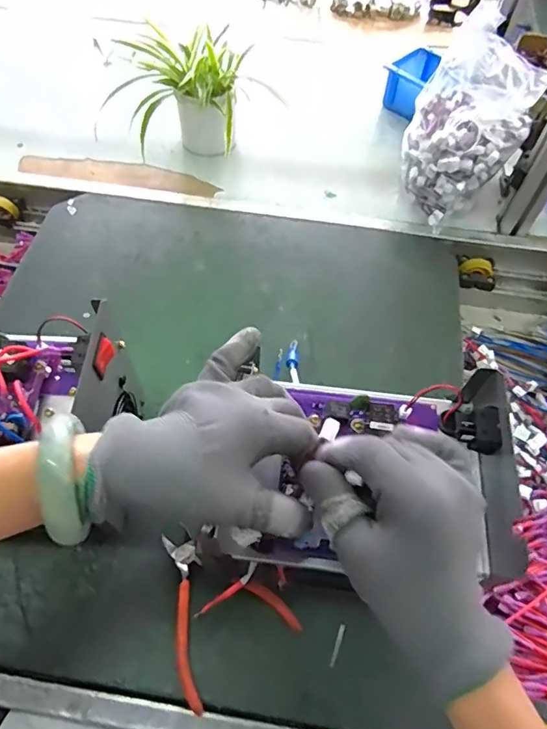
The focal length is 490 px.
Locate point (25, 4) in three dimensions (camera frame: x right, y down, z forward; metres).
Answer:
(-0.636, -0.926, 1.256)

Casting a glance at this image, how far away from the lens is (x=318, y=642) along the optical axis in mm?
455

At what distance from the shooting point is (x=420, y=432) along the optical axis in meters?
0.33

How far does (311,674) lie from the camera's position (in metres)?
0.44

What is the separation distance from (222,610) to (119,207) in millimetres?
559

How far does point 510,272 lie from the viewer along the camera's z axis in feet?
2.46

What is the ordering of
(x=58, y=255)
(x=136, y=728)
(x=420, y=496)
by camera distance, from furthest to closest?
(x=58, y=255) → (x=136, y=728) → (x=420, y=496)

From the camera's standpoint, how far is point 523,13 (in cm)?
114.4

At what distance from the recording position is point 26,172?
78.4 centimetres

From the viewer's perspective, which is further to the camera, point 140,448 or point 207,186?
point 207,186

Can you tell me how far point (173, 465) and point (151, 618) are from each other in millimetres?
286

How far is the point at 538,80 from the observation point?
23.68 inches

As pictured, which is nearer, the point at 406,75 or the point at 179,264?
the point at 179,264

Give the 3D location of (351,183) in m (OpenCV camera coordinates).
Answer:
(0.125, -0.290, 0.790)

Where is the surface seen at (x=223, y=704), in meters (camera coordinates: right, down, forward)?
(-0.043, 0.291, 0.428)

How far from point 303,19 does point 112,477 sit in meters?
1.33

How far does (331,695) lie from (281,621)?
7.1cm

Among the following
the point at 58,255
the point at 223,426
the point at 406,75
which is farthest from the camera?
the point at 406,75

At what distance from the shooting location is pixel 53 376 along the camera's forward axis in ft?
1.41

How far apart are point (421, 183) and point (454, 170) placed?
5.2cm

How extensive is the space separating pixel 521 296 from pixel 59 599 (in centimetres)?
71.3

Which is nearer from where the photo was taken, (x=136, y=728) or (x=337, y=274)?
(x=136, y=728)

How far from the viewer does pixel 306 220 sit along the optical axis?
73.4 cm
